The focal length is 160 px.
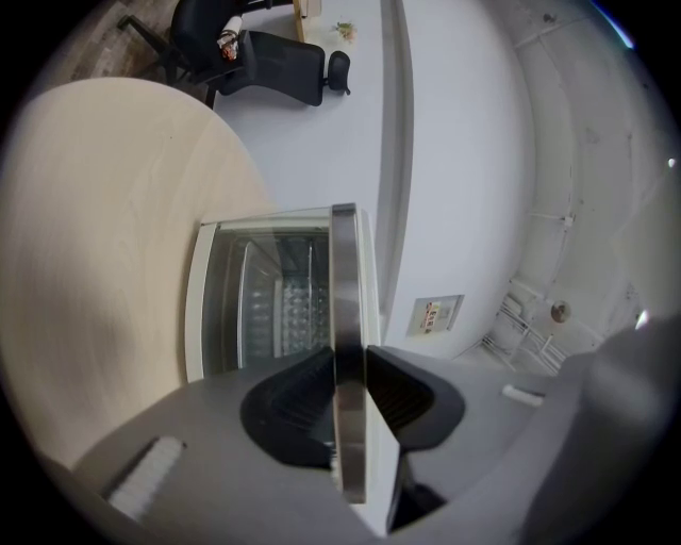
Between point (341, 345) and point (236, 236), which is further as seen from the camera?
point (236, 236)

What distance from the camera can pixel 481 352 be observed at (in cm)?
158.8

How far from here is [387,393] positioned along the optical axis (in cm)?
7.5

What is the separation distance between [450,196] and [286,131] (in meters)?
1.157

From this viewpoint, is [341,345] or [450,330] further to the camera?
[450,330]

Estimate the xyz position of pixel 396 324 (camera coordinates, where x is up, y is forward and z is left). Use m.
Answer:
(-0.448, 1.296, -0.455)

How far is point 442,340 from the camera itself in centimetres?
149.8

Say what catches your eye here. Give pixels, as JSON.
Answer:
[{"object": "door", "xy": [266, 299]}]

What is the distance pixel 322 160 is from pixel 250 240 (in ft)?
3.049

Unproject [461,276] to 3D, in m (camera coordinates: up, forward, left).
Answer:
(-0.039, 1.197, -1.015)

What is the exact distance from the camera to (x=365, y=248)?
0.197 metres

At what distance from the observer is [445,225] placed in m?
1.005

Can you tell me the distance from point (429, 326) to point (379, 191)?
4.206 feet

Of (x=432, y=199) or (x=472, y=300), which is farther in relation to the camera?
(x=472, y=300)

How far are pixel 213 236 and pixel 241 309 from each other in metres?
0.111

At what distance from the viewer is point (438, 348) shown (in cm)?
155.0

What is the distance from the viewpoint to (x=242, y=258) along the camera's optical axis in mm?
220

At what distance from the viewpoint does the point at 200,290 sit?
0.577 feet
